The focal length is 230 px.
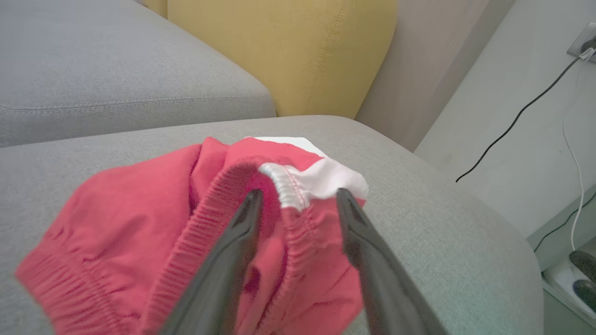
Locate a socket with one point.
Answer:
(582, 44)

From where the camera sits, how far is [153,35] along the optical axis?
59.8 cm

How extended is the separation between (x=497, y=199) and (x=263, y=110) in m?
0.901

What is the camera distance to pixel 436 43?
0.634 metres

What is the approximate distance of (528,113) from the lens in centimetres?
71.1

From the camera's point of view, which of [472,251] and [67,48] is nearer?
[472,251]

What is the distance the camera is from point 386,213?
0.900 feet

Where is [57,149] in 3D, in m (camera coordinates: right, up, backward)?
(-0.236, 0.028, -0.211)

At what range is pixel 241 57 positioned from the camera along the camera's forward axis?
762mm

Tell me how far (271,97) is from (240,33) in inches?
11.18

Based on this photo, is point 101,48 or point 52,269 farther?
point 101,48

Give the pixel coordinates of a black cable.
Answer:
(515,120)

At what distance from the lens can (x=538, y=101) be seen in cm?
68.6

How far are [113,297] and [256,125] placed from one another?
0.311 m

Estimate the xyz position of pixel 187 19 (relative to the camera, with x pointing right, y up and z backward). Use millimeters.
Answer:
(-495, 710, -989)

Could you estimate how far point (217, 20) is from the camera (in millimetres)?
822

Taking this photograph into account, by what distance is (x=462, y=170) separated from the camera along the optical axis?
886mm

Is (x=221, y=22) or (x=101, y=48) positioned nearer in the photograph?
(x=101, y=48)

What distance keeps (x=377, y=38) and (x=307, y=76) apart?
231 mm
